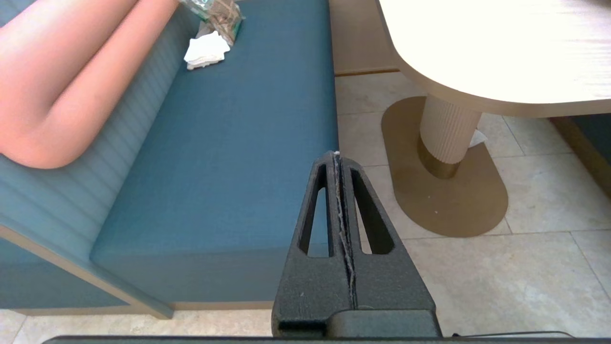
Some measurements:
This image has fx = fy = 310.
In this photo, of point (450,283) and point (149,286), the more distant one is point (450,283).
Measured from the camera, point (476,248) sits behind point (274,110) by 17.6 cm.
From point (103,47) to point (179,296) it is 62.4 cm.
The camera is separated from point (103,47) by 66.8 cm.
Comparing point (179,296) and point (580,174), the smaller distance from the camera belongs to point (179,296).
